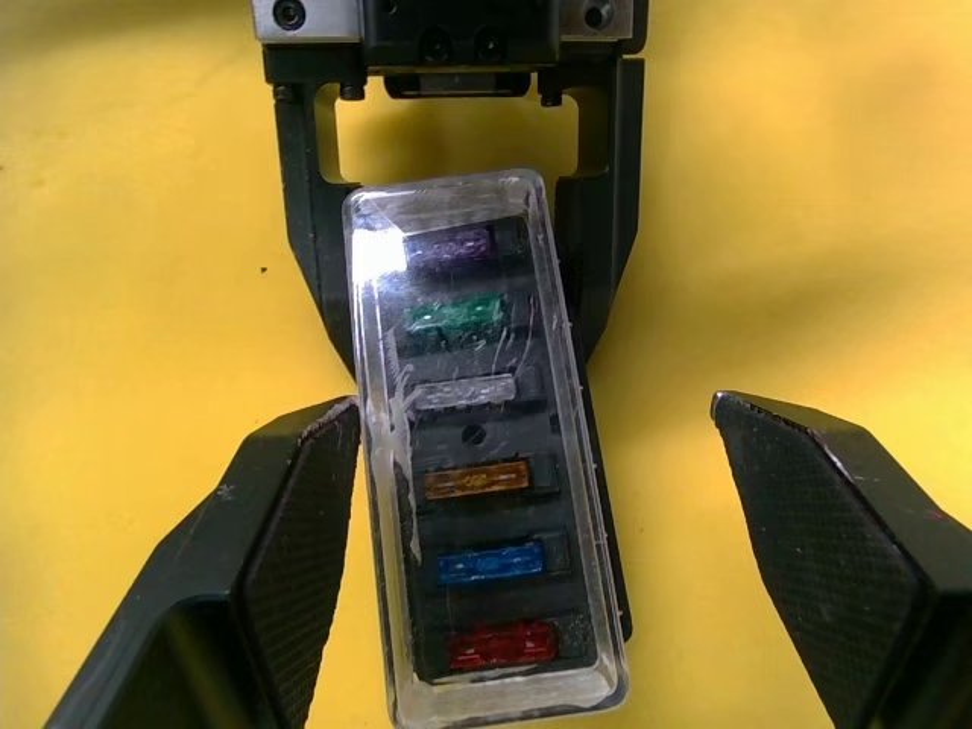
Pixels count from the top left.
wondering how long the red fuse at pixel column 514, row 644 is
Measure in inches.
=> Around 0.8 inches
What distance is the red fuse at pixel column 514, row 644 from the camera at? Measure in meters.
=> Around 0.107 meters
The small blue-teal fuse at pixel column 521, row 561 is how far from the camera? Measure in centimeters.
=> Around 10.9 centimeters
